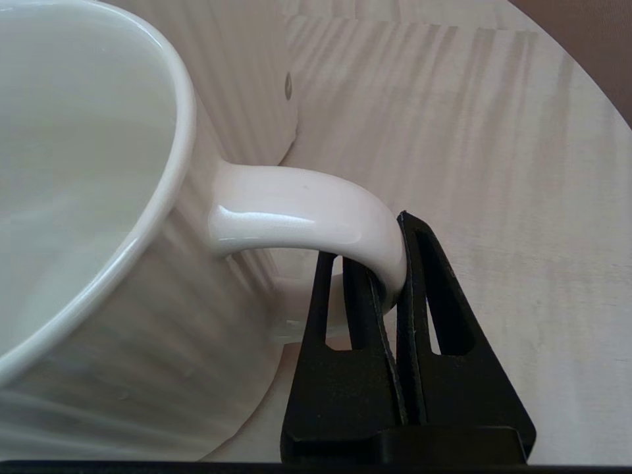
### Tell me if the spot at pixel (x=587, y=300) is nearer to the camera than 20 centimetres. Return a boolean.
true

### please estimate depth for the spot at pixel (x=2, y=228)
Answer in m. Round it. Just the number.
0.12

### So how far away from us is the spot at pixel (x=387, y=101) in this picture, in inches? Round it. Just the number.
8

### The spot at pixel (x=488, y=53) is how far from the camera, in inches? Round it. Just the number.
8

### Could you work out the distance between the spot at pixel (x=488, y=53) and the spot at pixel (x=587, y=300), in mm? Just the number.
134

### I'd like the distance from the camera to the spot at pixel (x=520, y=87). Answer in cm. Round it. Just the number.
20

